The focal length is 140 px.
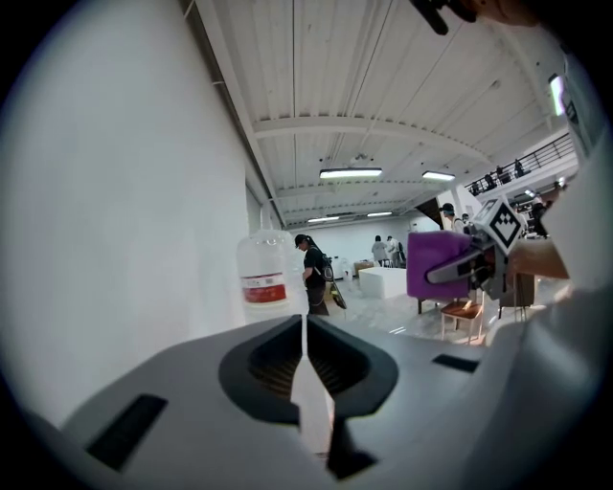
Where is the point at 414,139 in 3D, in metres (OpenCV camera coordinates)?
(1.598, -1.562, 1.533)

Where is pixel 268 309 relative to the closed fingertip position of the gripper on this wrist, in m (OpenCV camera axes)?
(-0.136, 0.171, 0.359)

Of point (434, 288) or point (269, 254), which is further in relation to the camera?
point (269, 254)

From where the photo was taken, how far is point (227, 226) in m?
1.01

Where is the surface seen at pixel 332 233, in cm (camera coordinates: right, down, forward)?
(81.0, -33.2, 421.8)

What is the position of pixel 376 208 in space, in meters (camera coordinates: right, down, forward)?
(2.263, -1.178, 4.230)

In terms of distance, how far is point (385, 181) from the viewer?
3.29 metres

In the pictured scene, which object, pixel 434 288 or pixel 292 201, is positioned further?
pixel 292 201

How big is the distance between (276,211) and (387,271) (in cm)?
328.3

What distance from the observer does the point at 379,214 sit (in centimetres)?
432.9

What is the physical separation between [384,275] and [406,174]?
2.54 metres

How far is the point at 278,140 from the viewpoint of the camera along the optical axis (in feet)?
5.59

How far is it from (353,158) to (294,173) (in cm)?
116.7

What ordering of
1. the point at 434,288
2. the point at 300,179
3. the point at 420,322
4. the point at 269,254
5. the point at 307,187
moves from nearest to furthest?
the point at 434,288 → the point at 269,254 → the point at 420,322 → the point at 300,179 → the point at 307,187

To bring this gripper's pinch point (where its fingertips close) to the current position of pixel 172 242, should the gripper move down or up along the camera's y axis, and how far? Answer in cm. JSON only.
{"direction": "up", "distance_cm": 6.4}

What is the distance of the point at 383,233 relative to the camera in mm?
4345

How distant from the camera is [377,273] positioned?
10.324 ft

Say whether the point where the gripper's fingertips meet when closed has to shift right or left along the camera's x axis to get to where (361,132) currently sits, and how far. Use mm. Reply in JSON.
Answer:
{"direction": "right", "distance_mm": 700}

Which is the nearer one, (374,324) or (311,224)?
(374,324)

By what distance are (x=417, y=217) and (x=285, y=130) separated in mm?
5332

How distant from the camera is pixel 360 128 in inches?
55.96

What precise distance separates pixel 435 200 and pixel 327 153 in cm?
511.6

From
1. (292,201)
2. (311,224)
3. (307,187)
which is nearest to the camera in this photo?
(307,187)

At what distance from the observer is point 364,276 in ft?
11.45

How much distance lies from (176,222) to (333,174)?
2.29 meters

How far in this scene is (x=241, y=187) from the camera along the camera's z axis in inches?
56.43

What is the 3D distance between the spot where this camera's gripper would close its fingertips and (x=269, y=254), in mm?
416
